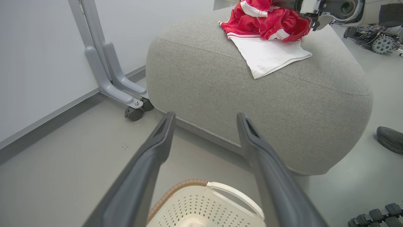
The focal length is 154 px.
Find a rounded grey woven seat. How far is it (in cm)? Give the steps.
Pixel: (220, 81)
Endpoints: (162, 34), (367, 123)
Apparent size = sqrt((367 - 162)**2 + (123 - 34)**2) = 223 px
Real size ~ 49.1 cm
Depth = focal length * real size / apparent size = 154 * 49.1 / 223 = 33.9 cm
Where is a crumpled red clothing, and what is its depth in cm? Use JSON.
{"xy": [268, 24], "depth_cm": 32.2}
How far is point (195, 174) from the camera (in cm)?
46.2
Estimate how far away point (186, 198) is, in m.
0.316
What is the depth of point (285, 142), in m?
0.340
